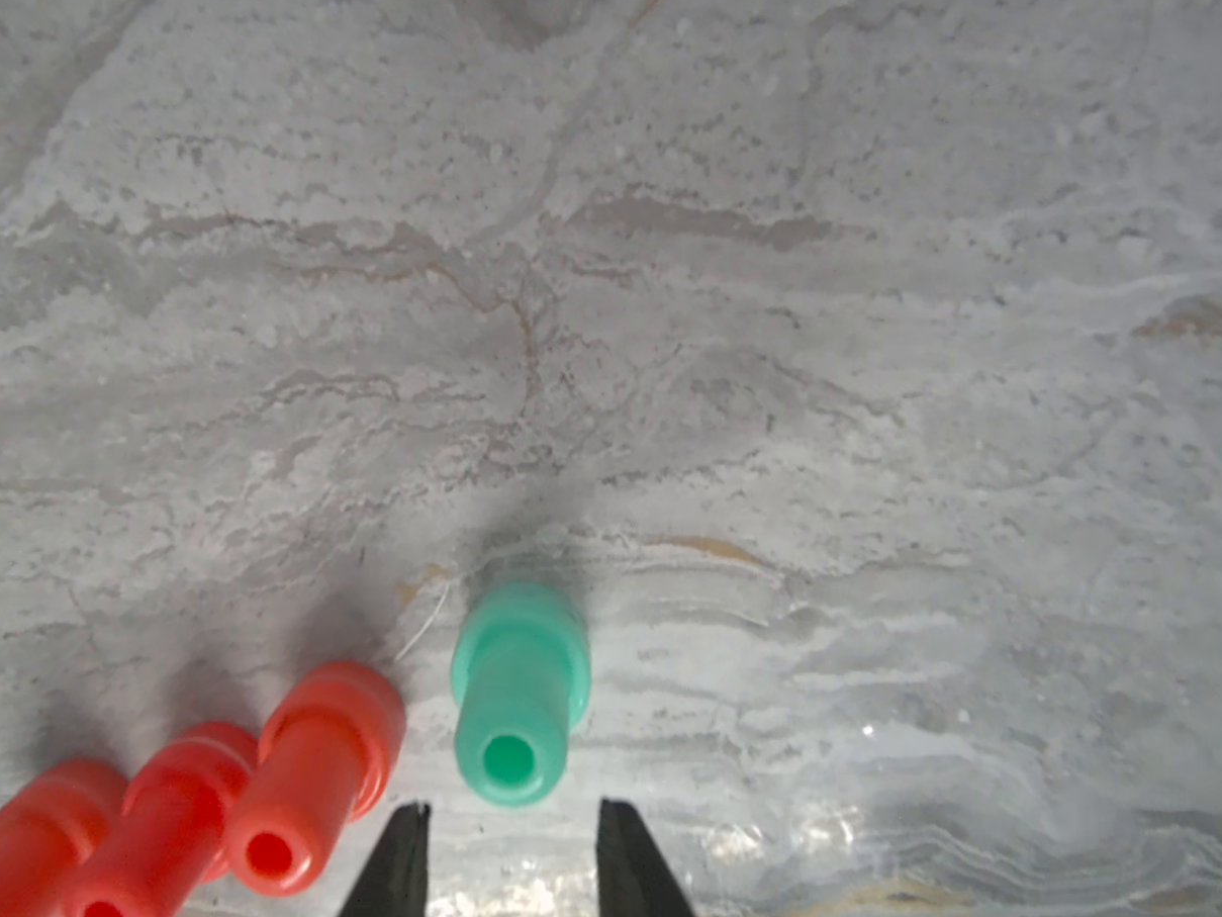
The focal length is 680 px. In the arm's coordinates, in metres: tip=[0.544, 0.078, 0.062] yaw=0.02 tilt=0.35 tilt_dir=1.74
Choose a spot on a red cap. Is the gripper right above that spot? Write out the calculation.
Red cap: at (330, 743)
Where the gripper would land: (527, 805)
Gap right in the image ≈ -0.037 m
Gap up in the image ≈ -0.001 m
Image right, in the arm's axes = (cos(yaw), sin(yaw)) = (cos(0.02), sin(0.02)) = (1.000, 0.020)
Image up, in the arm's axes = (-sin(yaw), cos(yaw)) = (-0.020, 1.000)
Move = gap right × image right + gap up × image up = -0.037 × (1.000, 0.020) + (-0.001) × (-0.020, 1.000) = (-0.037, -0.002) m
New position = tip + move = (0.544, 0.078) + (-0.037, -0.002) = (0.507, 0.076) m
Length of the move = √((-0.037)² + (-0.002)²) = 0.037 m
Lined up (within 0.02 m)? 0.037 ≥ 0.02, so no
